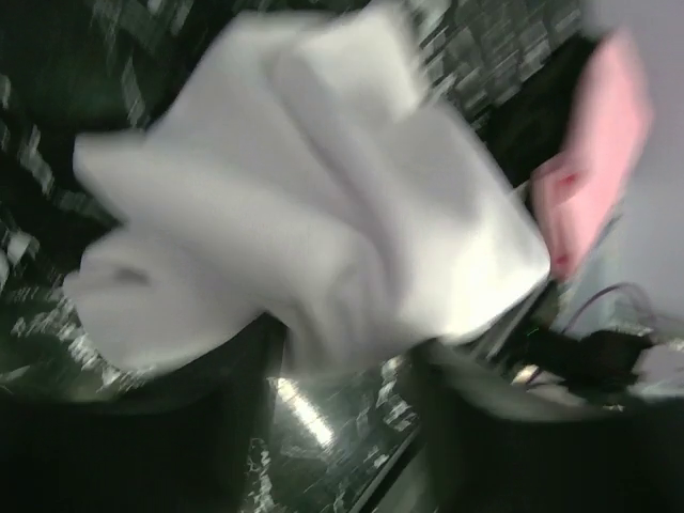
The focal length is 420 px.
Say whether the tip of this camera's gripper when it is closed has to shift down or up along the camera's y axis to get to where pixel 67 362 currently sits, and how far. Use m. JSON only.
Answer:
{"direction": "down", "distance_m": 0.033}

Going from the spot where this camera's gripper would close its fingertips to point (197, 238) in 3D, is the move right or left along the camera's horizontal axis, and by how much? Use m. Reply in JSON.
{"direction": "left", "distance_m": 0.047}

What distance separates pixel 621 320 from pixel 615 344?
42.5 centimetres

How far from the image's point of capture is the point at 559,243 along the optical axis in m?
0.474

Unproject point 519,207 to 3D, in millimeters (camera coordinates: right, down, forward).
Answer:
(196, -59, 461)

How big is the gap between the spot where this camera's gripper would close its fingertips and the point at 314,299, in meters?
0.021

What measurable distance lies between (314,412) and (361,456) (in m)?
0.097

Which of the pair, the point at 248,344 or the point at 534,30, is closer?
the point at 248,344

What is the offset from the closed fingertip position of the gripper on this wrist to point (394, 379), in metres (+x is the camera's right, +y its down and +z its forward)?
(0.052, 0.097, 0.254)

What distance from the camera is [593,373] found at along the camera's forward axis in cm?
46.5

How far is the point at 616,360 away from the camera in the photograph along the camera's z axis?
0.458m

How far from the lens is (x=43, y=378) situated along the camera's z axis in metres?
0.205

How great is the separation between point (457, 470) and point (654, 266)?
841mm

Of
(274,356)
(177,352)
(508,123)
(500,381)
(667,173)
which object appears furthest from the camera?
(667,173)

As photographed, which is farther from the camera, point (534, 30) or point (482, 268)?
point (534, 30)

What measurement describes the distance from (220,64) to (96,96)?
0.061 m

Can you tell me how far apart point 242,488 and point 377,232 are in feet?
0.259

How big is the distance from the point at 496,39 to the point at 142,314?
1.234ft

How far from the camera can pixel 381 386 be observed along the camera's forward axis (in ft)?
1.285

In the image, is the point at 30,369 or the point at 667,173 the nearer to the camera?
the point at 30,369

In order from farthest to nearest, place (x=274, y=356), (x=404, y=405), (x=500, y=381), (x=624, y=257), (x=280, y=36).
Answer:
(x=624, y=257), (x=404, y=405), (x=280, y=36), (x=274, y=356), (x=500, y=381)

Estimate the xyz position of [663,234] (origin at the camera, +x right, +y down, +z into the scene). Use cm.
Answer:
(52.1, -4.2, 67.2)

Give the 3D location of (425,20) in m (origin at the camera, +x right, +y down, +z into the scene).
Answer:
(0.063, -0.182, 0.314)

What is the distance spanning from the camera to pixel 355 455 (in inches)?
15.44

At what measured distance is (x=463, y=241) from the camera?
13.3 centimetres

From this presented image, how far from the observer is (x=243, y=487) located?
9.6 cm

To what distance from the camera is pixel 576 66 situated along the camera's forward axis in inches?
17.61
